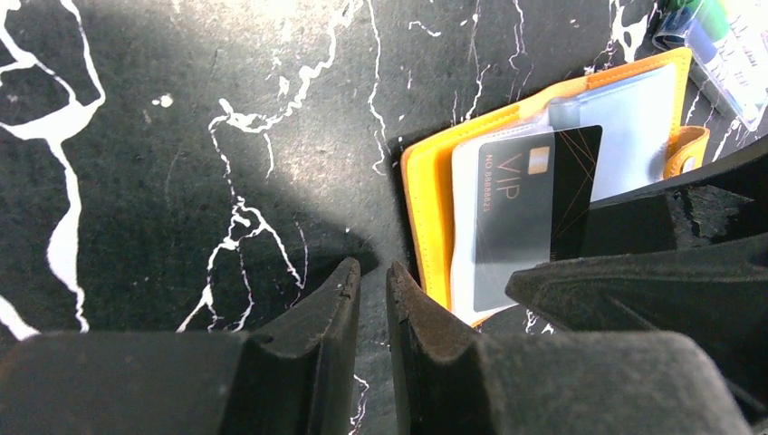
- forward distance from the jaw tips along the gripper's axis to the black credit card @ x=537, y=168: 3.6 cm
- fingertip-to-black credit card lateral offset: 6.8 cm right
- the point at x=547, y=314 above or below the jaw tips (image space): below
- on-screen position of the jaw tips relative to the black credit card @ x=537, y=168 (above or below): below
